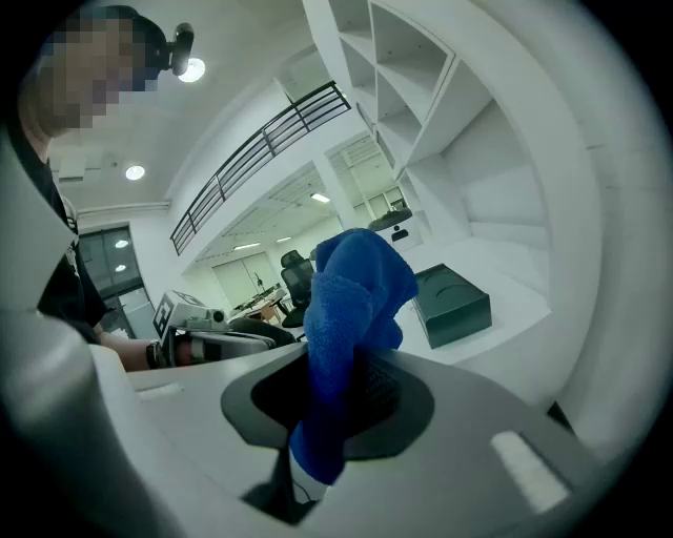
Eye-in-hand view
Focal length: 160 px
Less than 4 m from the camera: is that where the surface at (223, 182) is? Answer yes or no. yes
Less than 0.13 m from the camera: is that where the surface at (369, 369) is? Answer yes or no. yes
Less than 0.042 m from the camera: is that where the surface at (318, 339) is? Answer yes or no. no
Less than 6 m from the camera: is that where the surface at (208, 165) is? Answer yes or no. yes
Less than 0.9 m from the camera: is that where the surface at (409, 330) is? Answer yes or no. yes
Less than 0.3 m from the camera: is that where the surface at (436, 139) is? Answer yes or no. no
What distance separates the surface at (481, 259) from the camera? approx. 0.479 m
